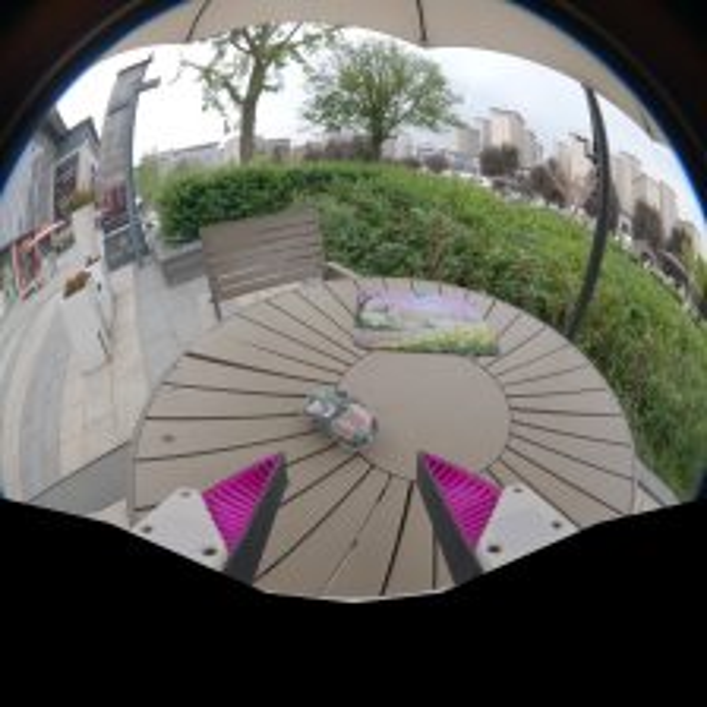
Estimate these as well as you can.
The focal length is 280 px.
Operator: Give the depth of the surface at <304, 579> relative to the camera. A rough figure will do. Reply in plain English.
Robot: The distance between the lens and the surface at <304, 579> is 0.2 m.
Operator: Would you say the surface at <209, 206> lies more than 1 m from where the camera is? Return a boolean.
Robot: True
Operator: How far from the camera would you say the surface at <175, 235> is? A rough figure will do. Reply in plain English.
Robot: Looking through the camera, the surface at <175, 235> is about 2.6 m away.
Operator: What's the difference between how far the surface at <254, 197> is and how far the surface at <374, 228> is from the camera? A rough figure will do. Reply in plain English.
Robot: Along the optical axis, the surface at <254, 197> is offset behind the surface at <374, 228> by 0.5 m.
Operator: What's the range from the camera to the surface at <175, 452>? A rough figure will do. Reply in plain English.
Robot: Measured from the camera, the surface at <175, 452> is 0.3 m away.
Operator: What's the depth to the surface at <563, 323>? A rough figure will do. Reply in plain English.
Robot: The surface at <563, 323> is at a depth of 1.3 m.
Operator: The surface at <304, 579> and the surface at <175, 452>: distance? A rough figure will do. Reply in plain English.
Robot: The real-world distance between the surface at <304, 579> and the surface at <175, 452> is approximately 0.2 m.
